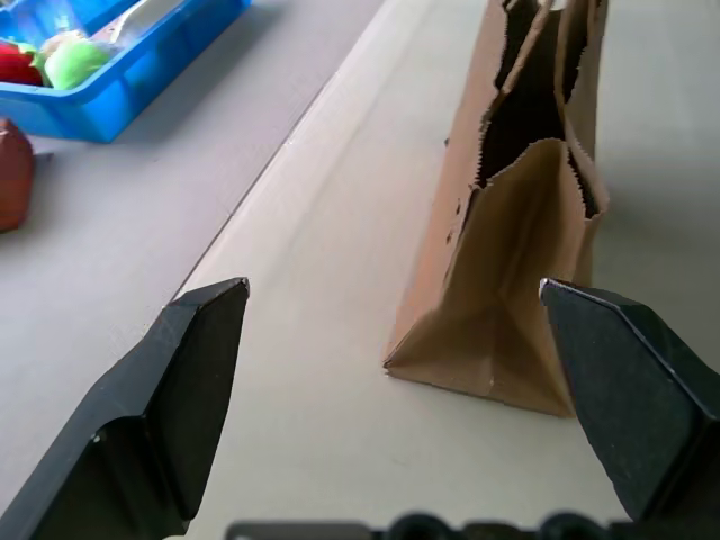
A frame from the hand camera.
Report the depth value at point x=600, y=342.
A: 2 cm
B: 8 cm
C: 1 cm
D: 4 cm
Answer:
B: 8 cm
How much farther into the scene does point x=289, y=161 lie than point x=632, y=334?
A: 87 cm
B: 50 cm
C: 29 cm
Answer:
C: 29 cm
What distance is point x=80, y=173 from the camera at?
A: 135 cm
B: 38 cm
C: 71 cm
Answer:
B: 38 cm
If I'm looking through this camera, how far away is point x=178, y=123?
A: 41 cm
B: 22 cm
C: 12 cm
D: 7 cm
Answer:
A: 41 cm
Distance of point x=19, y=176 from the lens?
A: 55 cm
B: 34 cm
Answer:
B: 34 cm
